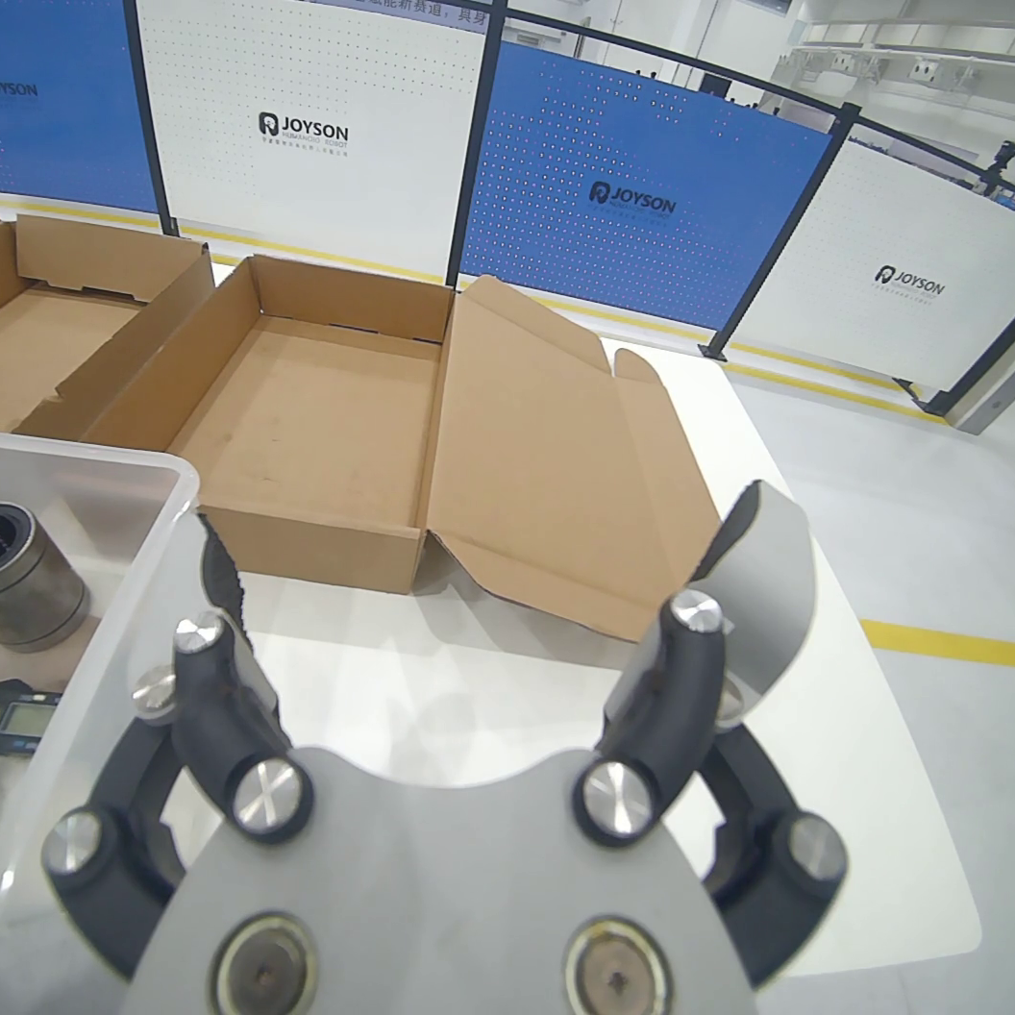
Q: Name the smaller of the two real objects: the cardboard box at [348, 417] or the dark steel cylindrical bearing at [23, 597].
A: The dark steel cylindrical bearing.
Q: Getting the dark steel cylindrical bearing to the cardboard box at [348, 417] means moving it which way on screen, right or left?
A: Right.
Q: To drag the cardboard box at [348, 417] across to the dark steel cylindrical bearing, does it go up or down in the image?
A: Down.
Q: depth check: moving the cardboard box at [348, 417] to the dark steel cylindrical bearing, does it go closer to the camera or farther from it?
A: Closer.
